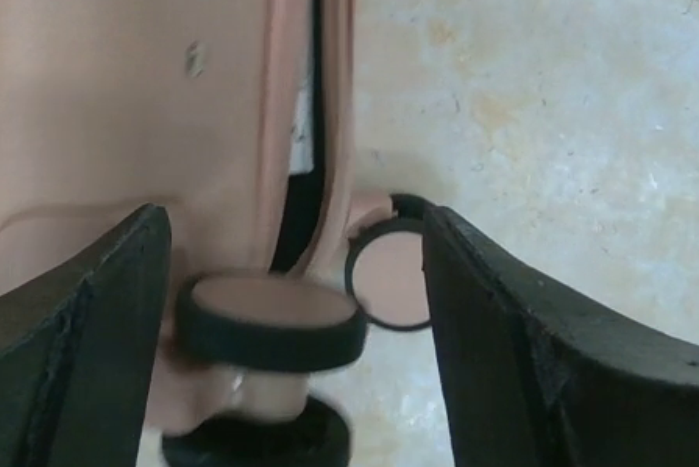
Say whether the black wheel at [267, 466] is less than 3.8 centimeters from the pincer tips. nope
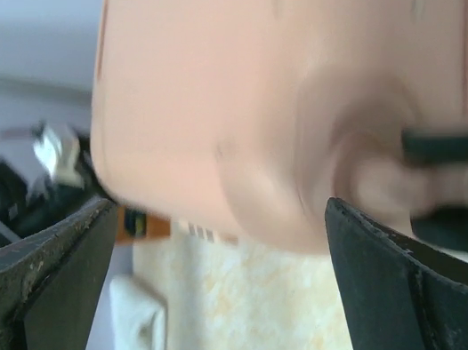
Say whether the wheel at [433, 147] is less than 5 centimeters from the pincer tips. nope
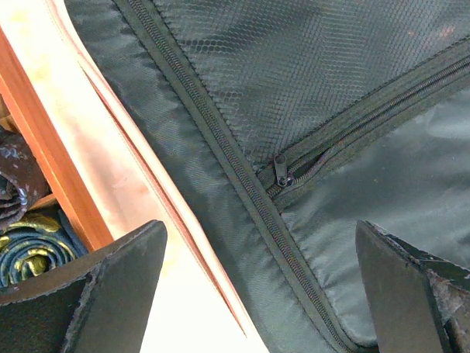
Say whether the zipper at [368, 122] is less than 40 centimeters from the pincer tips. yep
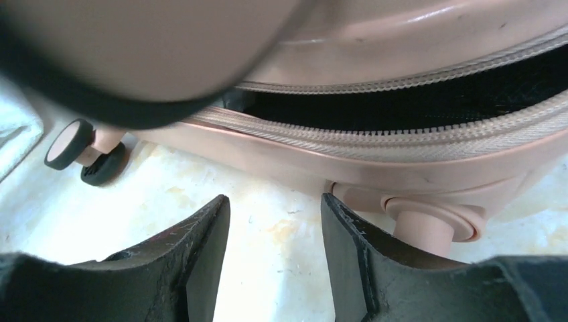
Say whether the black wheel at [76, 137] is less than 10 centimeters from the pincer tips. nope
